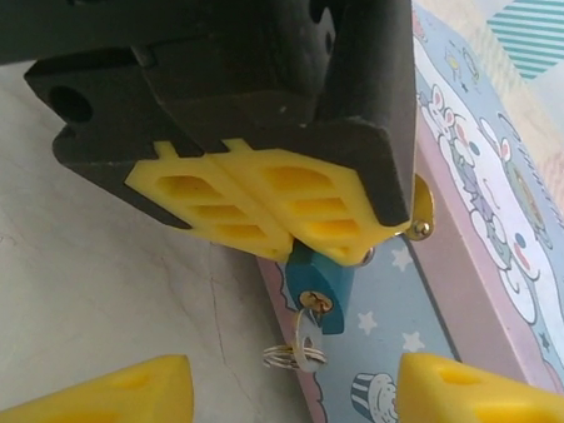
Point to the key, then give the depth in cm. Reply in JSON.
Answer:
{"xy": [308, 333], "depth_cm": 12.2}

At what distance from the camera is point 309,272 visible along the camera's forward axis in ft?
0.359

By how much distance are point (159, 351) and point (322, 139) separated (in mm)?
123

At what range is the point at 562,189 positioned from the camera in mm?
461

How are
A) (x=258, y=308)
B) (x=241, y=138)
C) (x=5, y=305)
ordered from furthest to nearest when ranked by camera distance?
1. (x=258, y=308)
2. (x=5, y=305)
3. (x=241, y=138)

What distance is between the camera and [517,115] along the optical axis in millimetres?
473

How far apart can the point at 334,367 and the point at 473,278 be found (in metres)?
0.057

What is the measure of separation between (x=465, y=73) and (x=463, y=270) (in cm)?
10.9

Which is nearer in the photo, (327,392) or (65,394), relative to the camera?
(65,394)

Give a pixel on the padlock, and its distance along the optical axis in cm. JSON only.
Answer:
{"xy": [317, 279], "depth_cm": 11.1}

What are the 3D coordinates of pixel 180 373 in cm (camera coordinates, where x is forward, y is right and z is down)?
(8.6, -1.7, 2.8)

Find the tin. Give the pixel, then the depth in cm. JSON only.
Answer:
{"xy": [493, 282], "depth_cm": 13.9}

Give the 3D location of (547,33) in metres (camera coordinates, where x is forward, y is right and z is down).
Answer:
(0.531, 0.294, -0.198)

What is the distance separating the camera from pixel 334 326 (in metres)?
0.121

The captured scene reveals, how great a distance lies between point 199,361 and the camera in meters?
0.169

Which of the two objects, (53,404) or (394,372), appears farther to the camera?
(394,372)

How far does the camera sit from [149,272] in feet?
0.562

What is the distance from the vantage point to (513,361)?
13.1cm

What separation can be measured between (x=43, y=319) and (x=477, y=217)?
0.134m

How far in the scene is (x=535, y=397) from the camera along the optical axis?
7.2 centimetres
